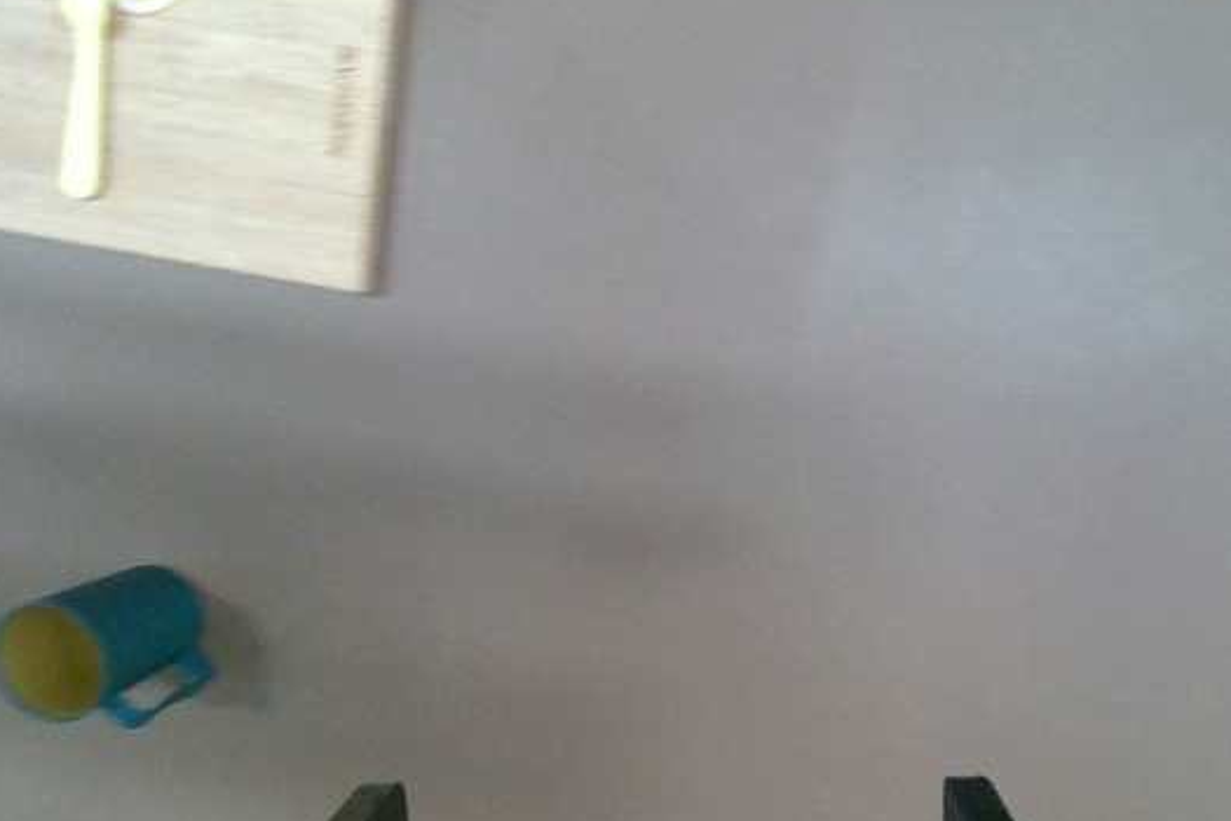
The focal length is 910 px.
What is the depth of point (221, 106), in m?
0.596
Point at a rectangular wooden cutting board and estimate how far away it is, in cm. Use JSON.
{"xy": [249, 95], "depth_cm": 59.3}
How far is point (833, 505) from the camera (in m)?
0.607
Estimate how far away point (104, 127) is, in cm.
60.7
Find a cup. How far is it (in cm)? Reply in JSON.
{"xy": [71, 650], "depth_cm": 60.5}
